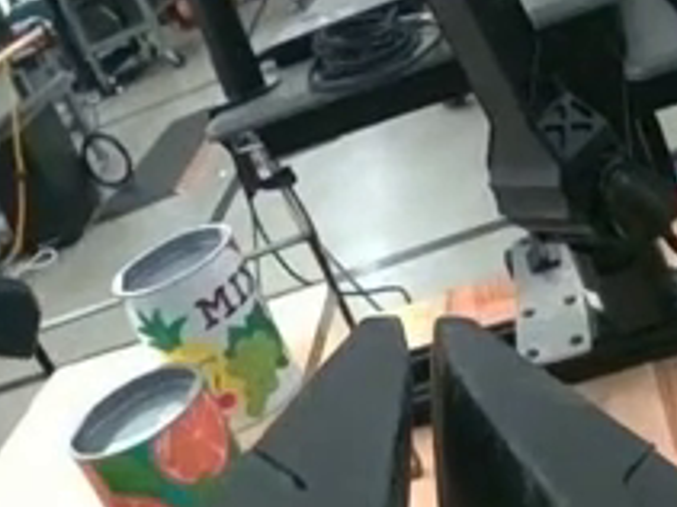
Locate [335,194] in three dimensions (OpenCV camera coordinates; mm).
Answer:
(-14, -221, 3792)

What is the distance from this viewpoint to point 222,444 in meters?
0.440

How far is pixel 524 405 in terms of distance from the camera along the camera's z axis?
0.083 meters

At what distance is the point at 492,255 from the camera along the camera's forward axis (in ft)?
9.338

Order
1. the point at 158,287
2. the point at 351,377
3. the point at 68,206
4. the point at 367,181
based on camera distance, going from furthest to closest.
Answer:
1. the point at 68,206
2. the point at 367,181
3. the point at 158,287
4. the point at 351,377

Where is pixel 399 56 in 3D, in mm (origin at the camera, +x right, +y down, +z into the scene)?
(63, -206, 1070)

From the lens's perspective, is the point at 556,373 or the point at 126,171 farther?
the point at 126,171

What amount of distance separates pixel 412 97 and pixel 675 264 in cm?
40.3

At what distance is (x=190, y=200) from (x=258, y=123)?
308.4 cm

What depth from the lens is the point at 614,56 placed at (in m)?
0.973

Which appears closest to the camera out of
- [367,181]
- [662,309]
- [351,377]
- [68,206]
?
[351,377]

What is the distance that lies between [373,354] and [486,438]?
0.018 meters

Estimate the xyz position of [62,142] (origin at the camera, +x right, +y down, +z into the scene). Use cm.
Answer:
(-121.7, -49.1, 453.4)

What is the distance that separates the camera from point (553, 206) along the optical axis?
63.0 cm

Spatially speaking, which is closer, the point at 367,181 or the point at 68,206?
the point at 367,181

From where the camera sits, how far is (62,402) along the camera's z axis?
63.4 centimetres

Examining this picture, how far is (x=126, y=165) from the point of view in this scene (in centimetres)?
481.5

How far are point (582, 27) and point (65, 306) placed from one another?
2.987m

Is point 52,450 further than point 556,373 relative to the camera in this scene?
No

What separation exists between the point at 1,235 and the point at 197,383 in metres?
4.114

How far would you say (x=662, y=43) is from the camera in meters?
1.005

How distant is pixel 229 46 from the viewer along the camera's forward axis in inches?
43.96

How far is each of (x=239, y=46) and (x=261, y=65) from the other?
0.256 feet
